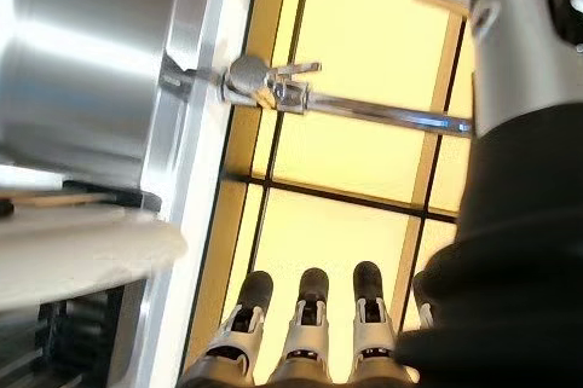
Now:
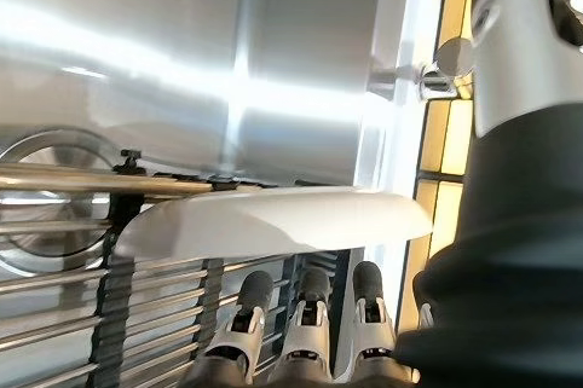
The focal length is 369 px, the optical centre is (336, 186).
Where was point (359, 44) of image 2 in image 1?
[152, 34]
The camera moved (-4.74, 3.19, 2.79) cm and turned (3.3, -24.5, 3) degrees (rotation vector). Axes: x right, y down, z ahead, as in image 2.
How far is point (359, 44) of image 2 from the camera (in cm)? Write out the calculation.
Same point in image 1: (152, 34)
Lens distortion: small
Without the rotation = (152, 34) rotated by (-3.3, 24.5, -3) degrees = (319, 78)
Disparity in x = 319 - 359 = -40 px
Pixels from centre = 319 - 336 = -17 px
Depth = (focal length · move right - pixels from centre · move ahead) / disparity = (369 · (-4.74) - (-17) · 2.79) / (-40) = (-1749.06 - (-47.43)) / (-40) = -1701.63 / (-40) = 42.5 cm
